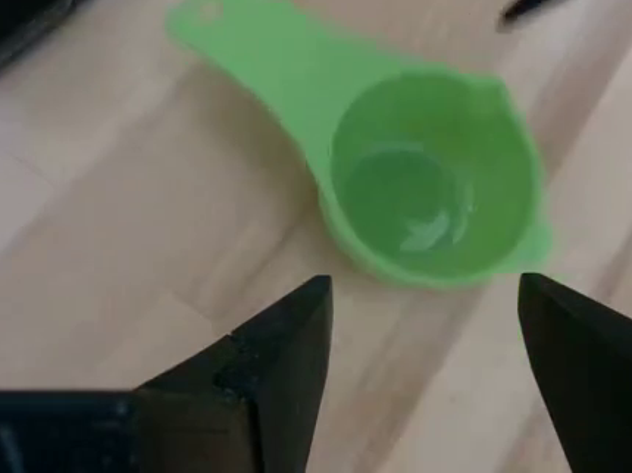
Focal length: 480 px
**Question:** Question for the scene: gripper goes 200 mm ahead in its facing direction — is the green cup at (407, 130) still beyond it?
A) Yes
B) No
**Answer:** B)

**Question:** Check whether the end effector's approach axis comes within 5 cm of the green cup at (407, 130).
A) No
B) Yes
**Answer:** B)

